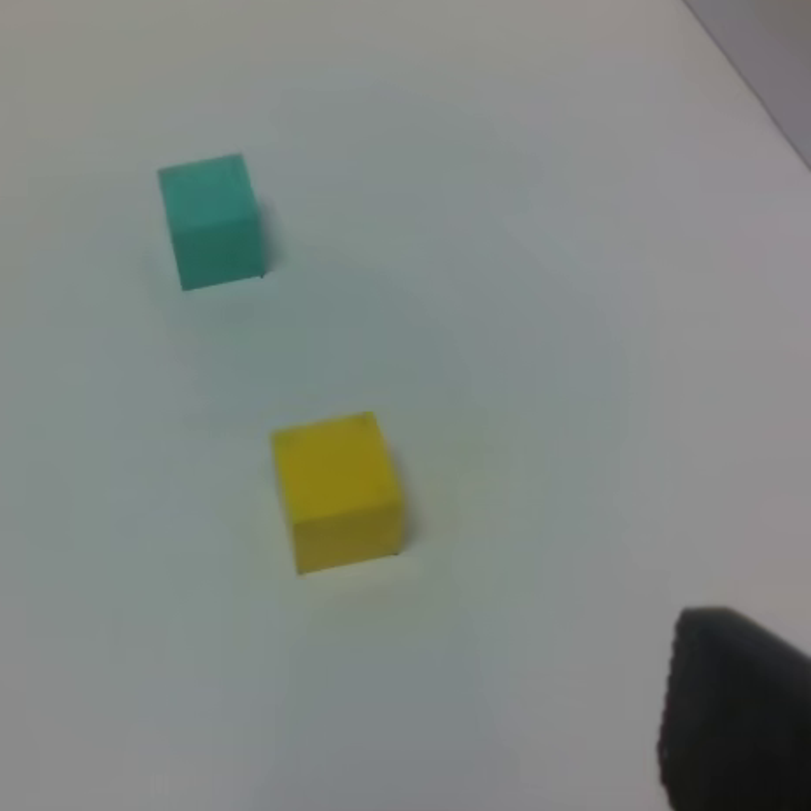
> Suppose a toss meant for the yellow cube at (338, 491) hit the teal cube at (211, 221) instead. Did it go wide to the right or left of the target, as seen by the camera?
Left.
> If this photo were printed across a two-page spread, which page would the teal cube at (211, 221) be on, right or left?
Left.
